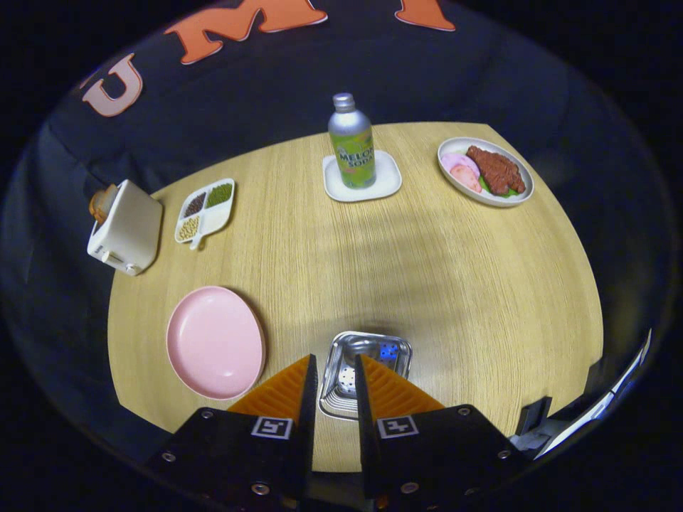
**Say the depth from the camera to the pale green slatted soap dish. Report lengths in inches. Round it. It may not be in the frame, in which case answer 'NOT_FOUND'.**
NOT_FOUND

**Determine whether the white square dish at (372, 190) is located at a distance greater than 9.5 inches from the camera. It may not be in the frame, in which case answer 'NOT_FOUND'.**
Yes

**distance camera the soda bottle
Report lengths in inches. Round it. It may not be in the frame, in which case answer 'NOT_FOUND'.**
Roughly 11 inches

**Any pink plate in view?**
Yes

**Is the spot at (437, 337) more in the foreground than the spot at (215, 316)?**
Yes

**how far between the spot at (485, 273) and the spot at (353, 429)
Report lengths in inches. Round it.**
Roughly 12 inches

